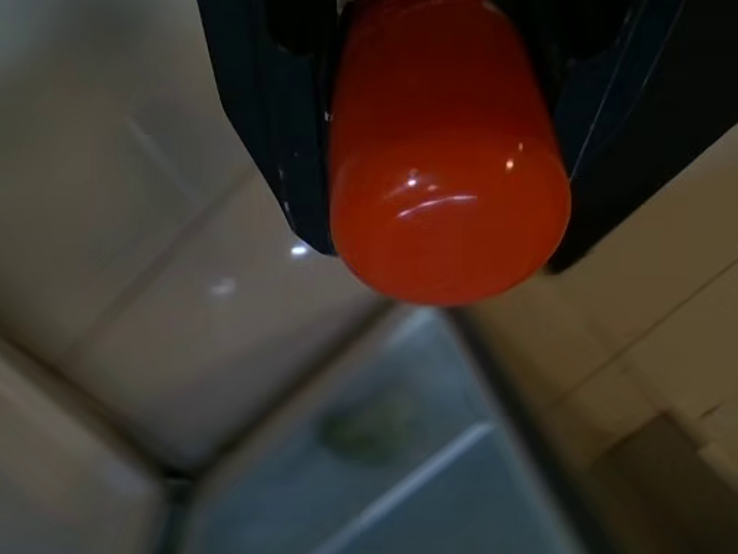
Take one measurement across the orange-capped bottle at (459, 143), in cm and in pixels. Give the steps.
True span ≈ 2.5 cm
Edges: (330, 143), (557, 143)
Span in the image = 557 − 330 = 227 px
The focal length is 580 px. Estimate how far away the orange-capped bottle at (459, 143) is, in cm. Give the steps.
Distance = focal length × true span ÷ span in the image = 580 × 2.5 ÷ 227 = 6.4 cm
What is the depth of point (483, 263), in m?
0.066
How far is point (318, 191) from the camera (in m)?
0.077
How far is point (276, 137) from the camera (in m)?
0.072
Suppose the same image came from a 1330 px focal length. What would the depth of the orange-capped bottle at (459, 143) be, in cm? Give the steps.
Distance = focal length × true span ÷ span in the image = 1330 × 2.5 ÷ 227 = 14.6 cm
